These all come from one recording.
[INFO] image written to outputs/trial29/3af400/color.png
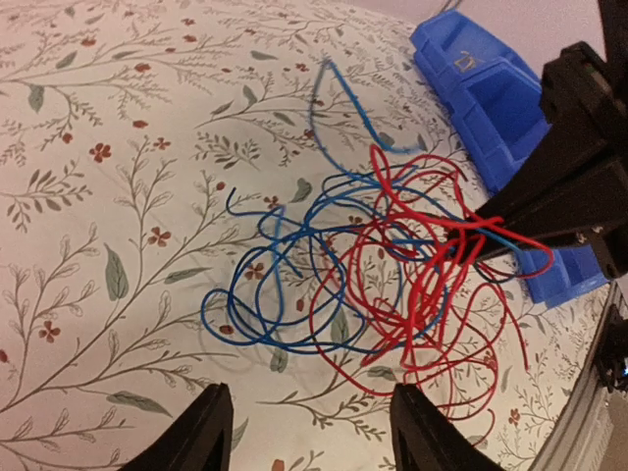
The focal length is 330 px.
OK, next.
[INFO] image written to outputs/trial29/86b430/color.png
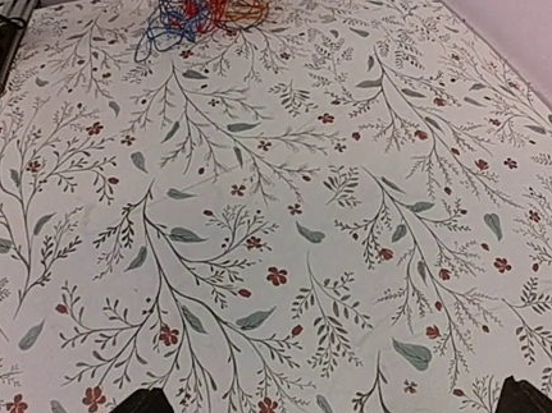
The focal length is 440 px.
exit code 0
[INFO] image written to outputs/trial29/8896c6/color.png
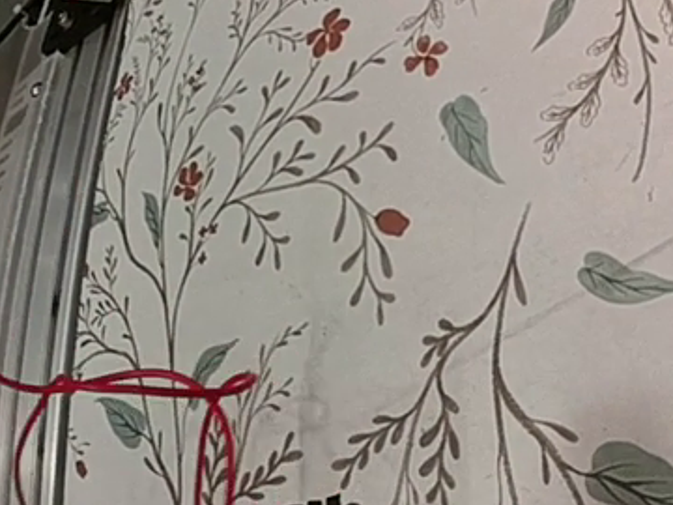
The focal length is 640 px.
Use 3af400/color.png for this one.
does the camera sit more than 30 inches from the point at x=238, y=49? nope
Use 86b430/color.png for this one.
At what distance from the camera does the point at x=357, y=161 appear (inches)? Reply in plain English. It's about 16.6 inches away.
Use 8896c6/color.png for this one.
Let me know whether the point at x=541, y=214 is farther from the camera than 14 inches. nope
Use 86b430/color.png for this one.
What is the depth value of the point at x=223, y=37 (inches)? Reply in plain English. About 21.9 inches from the camera.
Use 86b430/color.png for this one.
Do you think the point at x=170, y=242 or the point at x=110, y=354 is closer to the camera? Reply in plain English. The point at x=110, y=354 is closer.
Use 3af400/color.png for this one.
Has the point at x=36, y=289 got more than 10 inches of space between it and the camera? nope
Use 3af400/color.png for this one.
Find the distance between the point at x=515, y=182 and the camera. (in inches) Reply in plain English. It's roughly 4.4 inches from the lens.
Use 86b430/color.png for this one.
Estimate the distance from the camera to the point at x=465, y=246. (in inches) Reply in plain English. The camera is 14.3 inches from the point at x=465, y=246.
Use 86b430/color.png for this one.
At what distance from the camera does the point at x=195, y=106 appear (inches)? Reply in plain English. Close to 18.2 inches.
